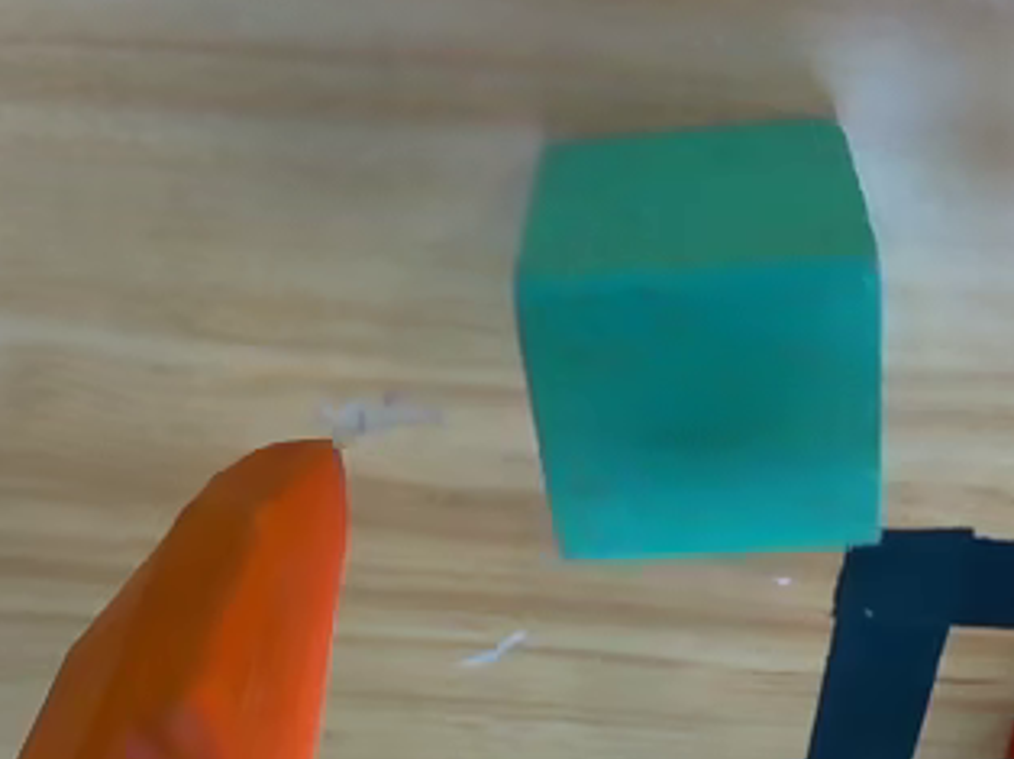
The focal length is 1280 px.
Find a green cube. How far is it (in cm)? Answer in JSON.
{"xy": [695, 282], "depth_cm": 13.8}
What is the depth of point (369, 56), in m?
0.166
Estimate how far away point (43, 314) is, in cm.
18.9
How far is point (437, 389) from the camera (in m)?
0.195
